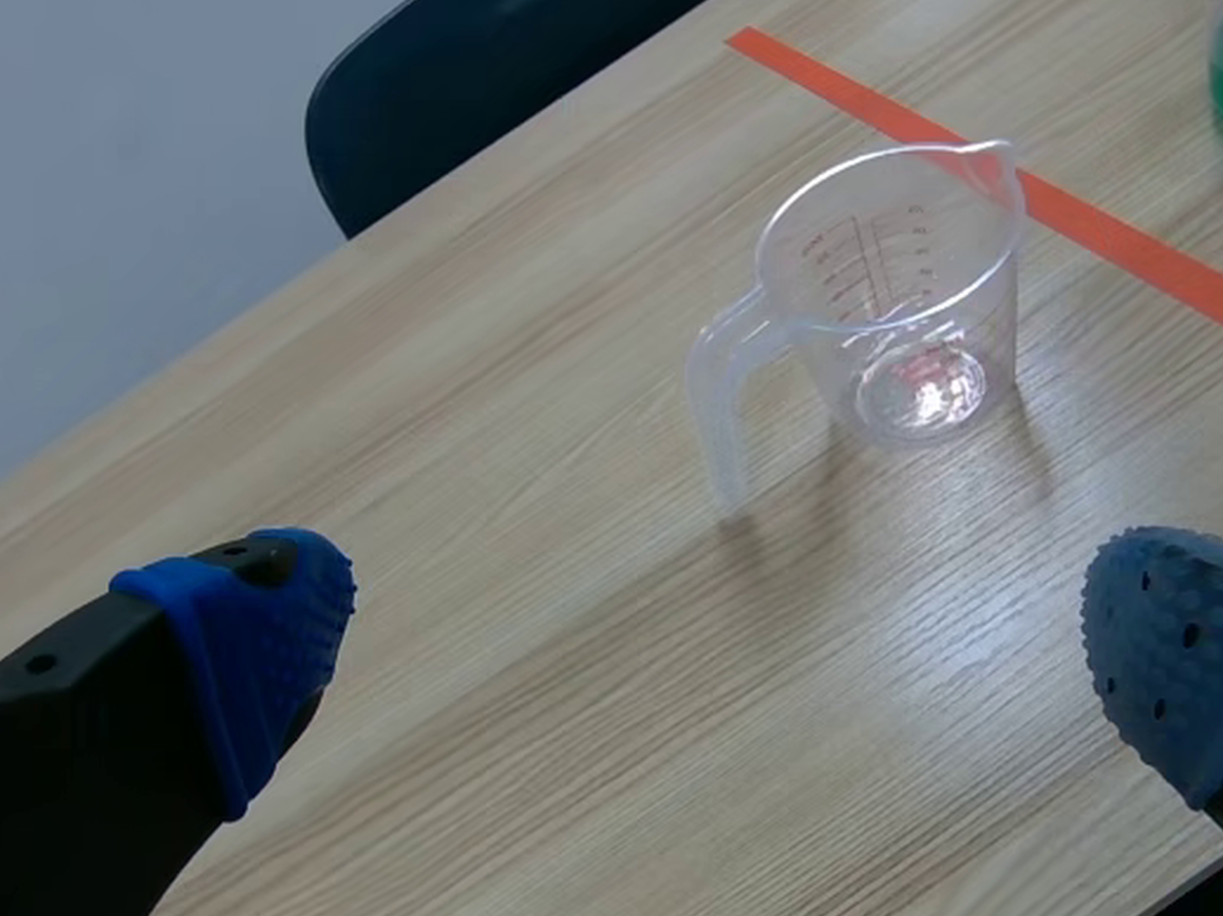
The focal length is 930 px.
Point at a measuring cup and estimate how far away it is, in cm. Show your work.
Position in the image: (886, 260)
Opposite edges: (811, 183), (907, 437)
Size in pixels = sqrt((907 - 811)^2 + (437 - 183)^2) = 272 px
Physical size: about 10.4 cm
Depth = focal length * physical size / size in pixels = 930 * 10.4 / 272 = 35.6 cm
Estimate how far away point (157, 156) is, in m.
0.835
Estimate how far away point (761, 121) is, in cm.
54.1
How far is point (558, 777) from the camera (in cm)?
34.9
